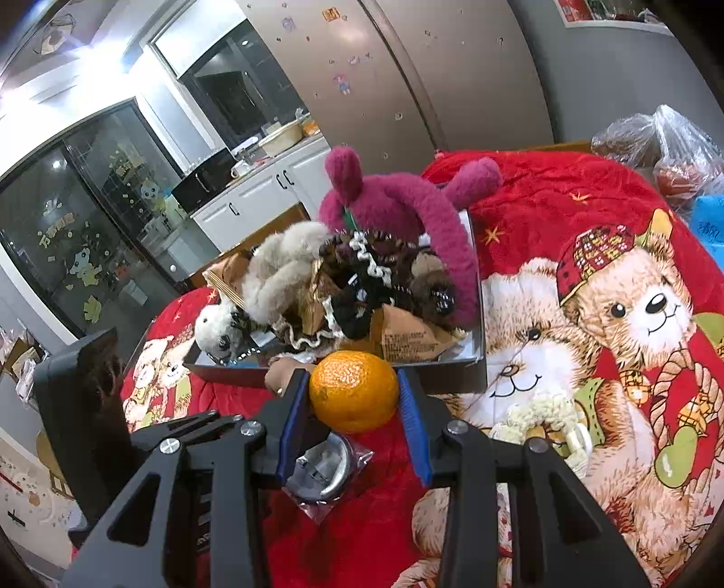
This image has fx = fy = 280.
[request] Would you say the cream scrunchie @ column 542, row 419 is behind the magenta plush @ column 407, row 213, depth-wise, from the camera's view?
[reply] No
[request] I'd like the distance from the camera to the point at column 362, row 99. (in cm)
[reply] 82.2 centimeters
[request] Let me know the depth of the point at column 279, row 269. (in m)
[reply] 0.202 meters
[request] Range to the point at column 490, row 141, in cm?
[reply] 83.5 centimeters
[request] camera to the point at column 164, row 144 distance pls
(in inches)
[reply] 63.7 inches
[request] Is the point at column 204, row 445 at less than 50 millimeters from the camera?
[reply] No
